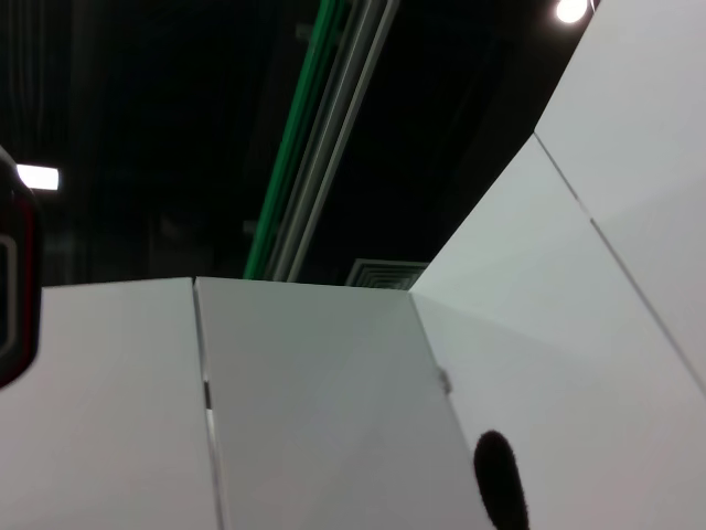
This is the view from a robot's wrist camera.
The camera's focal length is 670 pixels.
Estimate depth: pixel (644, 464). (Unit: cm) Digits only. 79.0
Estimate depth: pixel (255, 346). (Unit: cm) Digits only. 104.0
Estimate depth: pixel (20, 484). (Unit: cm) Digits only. 81.0
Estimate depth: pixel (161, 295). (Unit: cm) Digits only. 103.9
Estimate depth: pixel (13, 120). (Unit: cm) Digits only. 269.4
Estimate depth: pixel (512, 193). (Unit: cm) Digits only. 105.4
